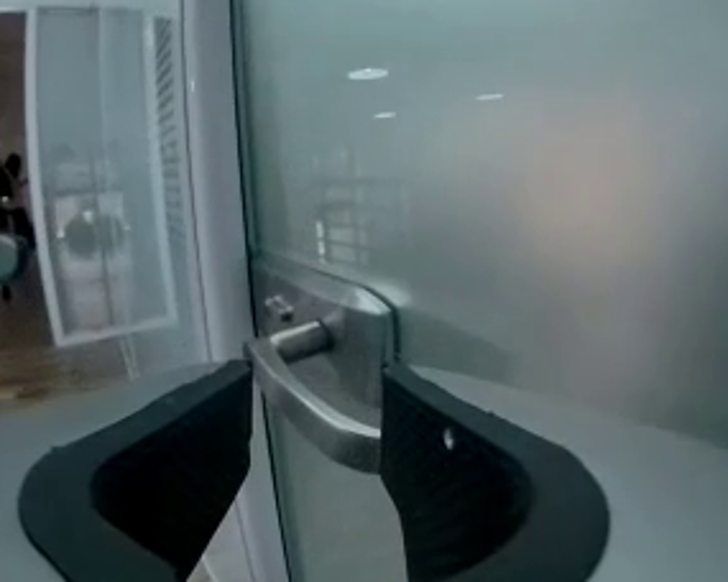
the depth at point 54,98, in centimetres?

Around 165.0 cm

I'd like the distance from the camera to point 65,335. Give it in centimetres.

Around 213.6 cm

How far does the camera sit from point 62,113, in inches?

Around 67.2 in

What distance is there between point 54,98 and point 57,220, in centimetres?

Around 77.4 cm

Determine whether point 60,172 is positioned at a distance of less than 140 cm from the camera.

No

